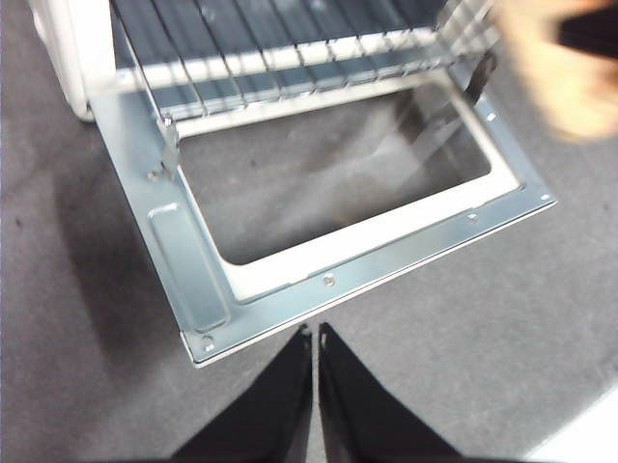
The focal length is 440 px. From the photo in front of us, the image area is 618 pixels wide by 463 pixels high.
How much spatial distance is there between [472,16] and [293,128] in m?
0.178

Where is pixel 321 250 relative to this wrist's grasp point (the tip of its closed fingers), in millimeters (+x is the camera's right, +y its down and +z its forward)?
(3, -16, 129)

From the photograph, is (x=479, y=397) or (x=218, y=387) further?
(x=479, y=397)

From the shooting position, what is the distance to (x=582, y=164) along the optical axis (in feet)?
1.448

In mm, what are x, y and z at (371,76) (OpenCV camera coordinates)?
(42, -119, 336)

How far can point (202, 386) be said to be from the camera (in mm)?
248

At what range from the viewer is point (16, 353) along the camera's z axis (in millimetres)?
226

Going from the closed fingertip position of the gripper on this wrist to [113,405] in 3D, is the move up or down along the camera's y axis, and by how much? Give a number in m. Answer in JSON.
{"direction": "down", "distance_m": 0.064}

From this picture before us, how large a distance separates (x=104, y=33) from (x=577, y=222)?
40.2cm

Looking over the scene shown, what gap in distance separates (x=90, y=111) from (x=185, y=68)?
6.1 centimetres

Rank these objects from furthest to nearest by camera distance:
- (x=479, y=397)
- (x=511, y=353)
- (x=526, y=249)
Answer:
(x=526, y=249) > (x=511, y=353) > (x=479, y=397)

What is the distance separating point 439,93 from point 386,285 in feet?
0.675

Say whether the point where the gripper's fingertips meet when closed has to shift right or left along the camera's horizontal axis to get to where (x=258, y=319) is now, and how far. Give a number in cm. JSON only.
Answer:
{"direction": "left", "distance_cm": 3.0}

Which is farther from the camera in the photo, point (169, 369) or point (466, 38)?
point (466, 38)

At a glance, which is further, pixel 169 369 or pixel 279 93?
pixel 279 93

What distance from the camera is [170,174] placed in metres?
0.246

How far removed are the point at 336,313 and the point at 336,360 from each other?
7.87 inches

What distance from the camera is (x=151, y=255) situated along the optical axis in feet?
0.743

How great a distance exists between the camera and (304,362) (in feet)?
0.309

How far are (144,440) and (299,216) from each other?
165 millimetres

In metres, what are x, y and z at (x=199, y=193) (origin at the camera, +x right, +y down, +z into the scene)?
(-0.079, -0.026, 0.296)

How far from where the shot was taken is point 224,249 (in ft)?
0.935

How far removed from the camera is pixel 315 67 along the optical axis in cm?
31.9

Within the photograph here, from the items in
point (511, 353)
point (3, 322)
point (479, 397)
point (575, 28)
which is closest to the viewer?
point (575, 28)

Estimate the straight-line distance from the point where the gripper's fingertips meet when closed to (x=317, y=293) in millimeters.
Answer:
115

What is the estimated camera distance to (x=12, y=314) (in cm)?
23.3

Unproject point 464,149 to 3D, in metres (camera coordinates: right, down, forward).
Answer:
(0.134, -0.075, 0.395)
